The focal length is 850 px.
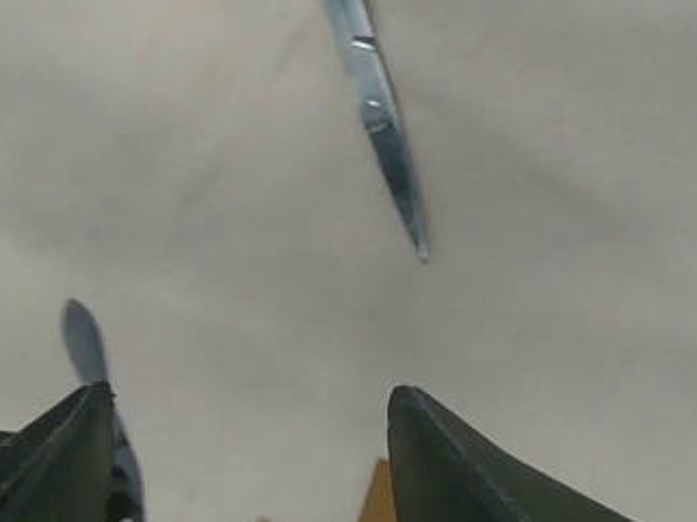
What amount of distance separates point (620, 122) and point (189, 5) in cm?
13.1

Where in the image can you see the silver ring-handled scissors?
(347, 11)

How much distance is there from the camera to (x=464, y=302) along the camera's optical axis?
25.6cm

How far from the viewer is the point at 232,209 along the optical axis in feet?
0.915

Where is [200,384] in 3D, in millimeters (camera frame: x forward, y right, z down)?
(306, -54, 45)

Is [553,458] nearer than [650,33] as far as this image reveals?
No

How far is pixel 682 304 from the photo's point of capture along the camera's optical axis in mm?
232

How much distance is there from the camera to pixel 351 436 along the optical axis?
28.6 cm

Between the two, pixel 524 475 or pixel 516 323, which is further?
pixel 516 323

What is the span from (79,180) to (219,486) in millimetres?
125

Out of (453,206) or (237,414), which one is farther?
(237,414)

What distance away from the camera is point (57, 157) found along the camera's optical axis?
302 millimetres

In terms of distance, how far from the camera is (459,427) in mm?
122

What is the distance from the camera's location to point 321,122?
0.846ft

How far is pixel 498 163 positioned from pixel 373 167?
37 mm

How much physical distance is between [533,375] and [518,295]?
0.98 inches

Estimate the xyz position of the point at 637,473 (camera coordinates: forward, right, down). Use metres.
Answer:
(0.250, 0.082, 0.061)

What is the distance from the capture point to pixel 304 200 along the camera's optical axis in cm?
26.7
